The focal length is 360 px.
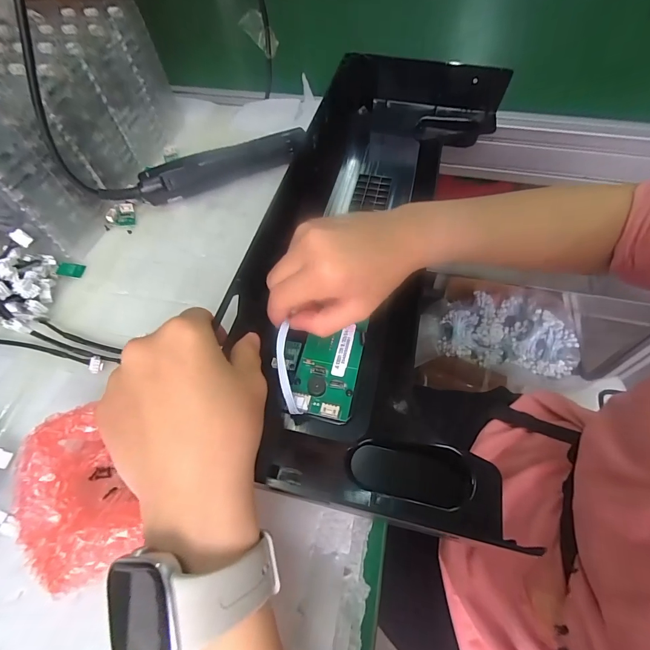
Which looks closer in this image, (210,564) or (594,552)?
(210,564)

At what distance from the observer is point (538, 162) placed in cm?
51.3

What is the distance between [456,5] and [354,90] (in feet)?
2.50

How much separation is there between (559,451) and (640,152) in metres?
0.41

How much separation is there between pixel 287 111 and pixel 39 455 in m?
0.48

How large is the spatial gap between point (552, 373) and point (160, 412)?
92.8 centimetres

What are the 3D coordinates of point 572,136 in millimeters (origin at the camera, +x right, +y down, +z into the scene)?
(329, -251, 478)

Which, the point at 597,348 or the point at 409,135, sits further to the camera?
the point at 597,348

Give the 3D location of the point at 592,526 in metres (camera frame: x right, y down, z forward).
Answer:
(0.184, 0.138, 0.247)

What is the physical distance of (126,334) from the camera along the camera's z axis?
0.32 m

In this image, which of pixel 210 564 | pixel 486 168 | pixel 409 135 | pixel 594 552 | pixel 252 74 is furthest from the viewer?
pixel 252 74

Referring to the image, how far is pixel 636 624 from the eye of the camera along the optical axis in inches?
7.57

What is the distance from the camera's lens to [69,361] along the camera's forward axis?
0.990 feet

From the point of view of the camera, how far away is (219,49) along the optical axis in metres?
1.13

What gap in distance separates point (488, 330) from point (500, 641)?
0.72 metres

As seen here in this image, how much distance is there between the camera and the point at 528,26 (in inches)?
32.34

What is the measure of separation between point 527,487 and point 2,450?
0.43m

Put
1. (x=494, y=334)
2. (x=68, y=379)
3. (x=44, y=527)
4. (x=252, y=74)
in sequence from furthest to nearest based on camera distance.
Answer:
(x=252, y=74)
(x=494, y=334)
(x=68, y=379)
(x=44, y=527)

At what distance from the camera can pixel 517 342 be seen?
901mm

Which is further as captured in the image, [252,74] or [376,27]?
[252,74]

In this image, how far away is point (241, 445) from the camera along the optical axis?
0.16 m

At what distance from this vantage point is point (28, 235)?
335mm

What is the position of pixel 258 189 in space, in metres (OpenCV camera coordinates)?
(-0.077, -0.156, 0.415)
